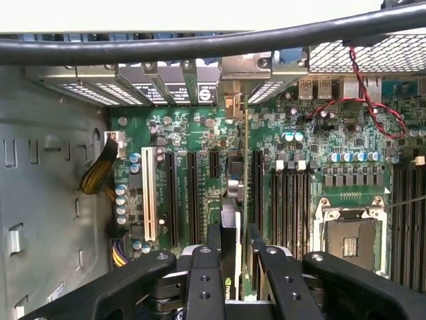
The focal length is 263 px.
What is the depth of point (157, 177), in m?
0.25
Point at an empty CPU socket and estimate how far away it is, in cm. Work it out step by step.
Position in the image: (350, 240)
Endpoints: (325, 241), (374, 244)
Apparent span = sqrt((374 - 325)^2 + (244 - 241)^2) = 49 px
Physical span ≈ 5.1 cm
Depth = focal length * physical span / apparent span = 263 * 5.1 / 49 = 27.4 cm
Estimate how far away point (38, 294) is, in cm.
14.6
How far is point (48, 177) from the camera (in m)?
0.16
